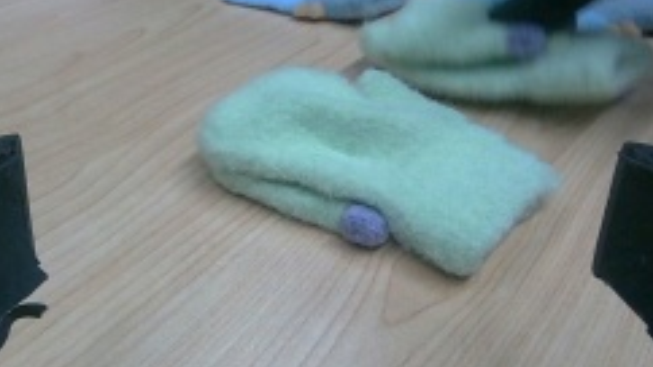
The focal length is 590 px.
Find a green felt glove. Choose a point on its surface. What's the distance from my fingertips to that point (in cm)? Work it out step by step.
Where the fingertips would meet: pixel (309, 179), depth ≈ 11.4 cm
Green felt glove: pixel (319, 144), depth ≈ 20.5 cm
Ahead = object depth − fingertip depth = 20.5 − 11.4 = 9.1 cm
Right of the fingertips ≈ 1.2 cm
Down from the fingertips ≈ -0.6 cm
Distance = √(ahead² + right² + down²) = √(9.1² + 1.2² + (-0.6)²) = 9.2 cm
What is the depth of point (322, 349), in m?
0.157
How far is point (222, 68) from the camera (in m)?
0.302
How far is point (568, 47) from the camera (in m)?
0.248
